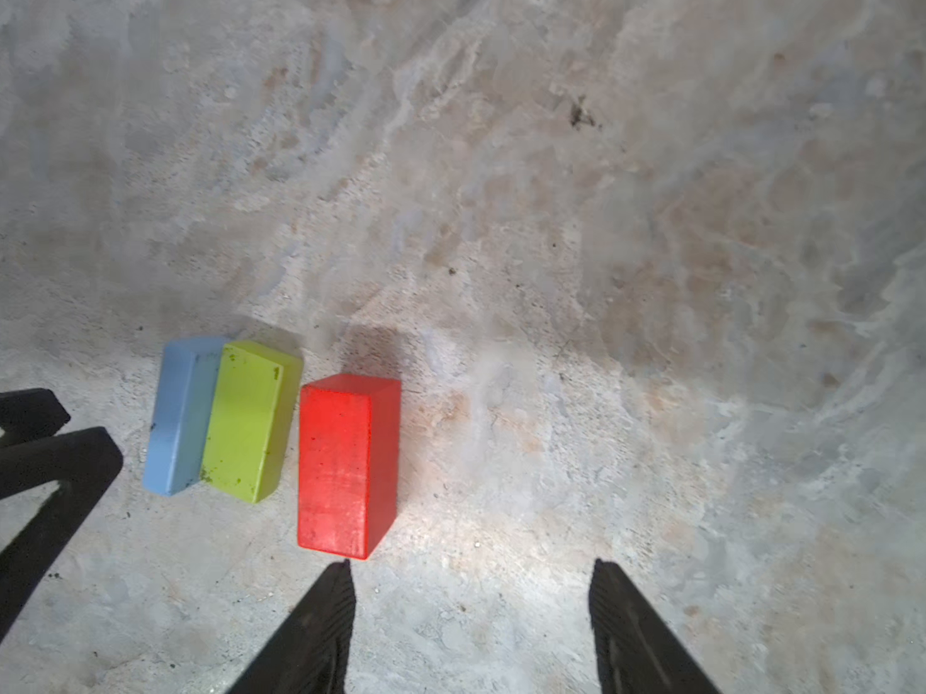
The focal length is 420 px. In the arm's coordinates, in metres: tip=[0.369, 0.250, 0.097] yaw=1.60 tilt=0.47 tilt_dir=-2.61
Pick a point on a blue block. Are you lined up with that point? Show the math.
Blue block: at (192, 357)
Spot straight below the gripper: (513, 467)
Error right in the picture ≈ -0.124 m
Error up in the picture ≈ 0.043 m
Picture right, in the arm's axes = (cos(yaw), sin(yaw)) = (cos(1.60), sin(1.60)) = (-0.029, 1.000)
Picture up, in the arm's axes = (-sin(yaw), cos(yaw)) = (-1.000, -0.029)
Move = error right · picture right + error up · picture up = -0.124 · (-0.029, 1.000) + 0.043 · (-1.000, -0.029) = (-0.039, -0.125) m
Target = tip + move = (0.369, 0.250) + (-0.039, -0.125) = (0.330, 0.125) m
Distance to move = √((-0.039)² + (-0.125)²) = 0.131 m
Lined up (within 0.02 m)? 0.131 ≥ 0.02, so no
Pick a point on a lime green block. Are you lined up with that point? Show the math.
Lime green block: at (259, 372)
Spot straight below the gripper: (513, 467)
Error right in the picture ≈ -0.104 m
Error up in the picture ≈ 0.035 m
Picture right, in the arm's axes = (cos(yaw), sin(yaw)) = (cos(1.60), sin(1.60)) = (-0.029, 1.000)
Picture up, in the arm's axes = (-sin(yaw), cos(yaw)) = (-1.000, -0.029)
Move = error right · picture right + error up · picture up = -0.104 · (-0.029, 1.000) + 0.035 · (-1.000, -0.029) = (-0.032, -0.105) m
Target = tip + move = (0.369, 0.250) + (-0.032, -0.105) = (0.337, 0.145) m
Distance to move = √((-0.032)² + (-0.105)²) = 0.110 m
Lined up (within 0.02 m)? 0.110 ≥ 0.02, so no
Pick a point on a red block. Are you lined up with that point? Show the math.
Red block: at (347, 404)
Spot straight below the gripper: (513, 467)
Error right in the picture ≈ -0.056 m
Error up in the picture ≈ 0.028 m
Picture right, in the arm's axes = (cos(yaw), sin(yaw)) = (cos(1.60), sin(1.60)) = (-0.029, 1.000)
Picture up, in the arm's axes = (-sin(yaw), cos(yaw)) = (-1.000, -0.029)
Move = error right · picture right + error up · picture up = -0.056 · (-0.029, 1.000) + 0.028 · (-1.000, -0.029) = (-0.026, -0.057) m
Target = tip + move = (0.369, 0.250) + (-0.026, -0.057) = (0.343, 0.193) m
Distance to move = √((-0.026)² + (-0.057)²) = 0.063 m
Lined up (within 0.02 m)? 0.063 ≥ 0.02, so no
